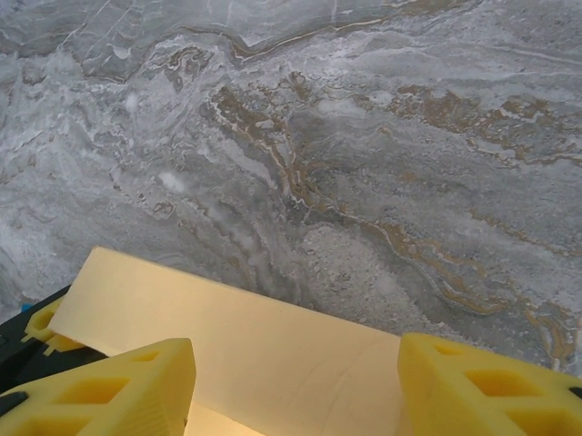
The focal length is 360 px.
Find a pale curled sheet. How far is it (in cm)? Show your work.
Pixel: (287, 370)
Endpoints: (213, 409), (248, 293)
Span in the image = √((248 − 213)² + (409 − 293)²) = 121 px
Actual span ≈ 3.9 cm
Depth = focal length × actual span / span in the image = 360 × 3.9 / 121 = 11.6 cm
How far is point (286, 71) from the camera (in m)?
0.298
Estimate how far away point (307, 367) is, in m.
0.111
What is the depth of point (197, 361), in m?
0.121
